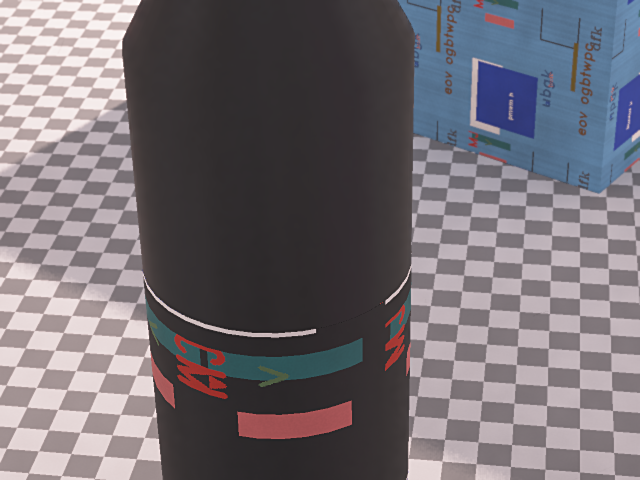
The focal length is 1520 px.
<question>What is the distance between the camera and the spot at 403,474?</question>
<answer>0.528 m</answer>
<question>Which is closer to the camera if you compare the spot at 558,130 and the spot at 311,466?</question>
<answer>The spot at 311,466</answer>
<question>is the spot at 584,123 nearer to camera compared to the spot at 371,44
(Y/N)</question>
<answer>N</answer>
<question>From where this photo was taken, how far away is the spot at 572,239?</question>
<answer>0.792 m</answer>
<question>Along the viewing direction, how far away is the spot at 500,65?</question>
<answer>0.833 m</answer>
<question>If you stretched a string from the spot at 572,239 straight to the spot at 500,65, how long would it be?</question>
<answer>0.109 m</answer>
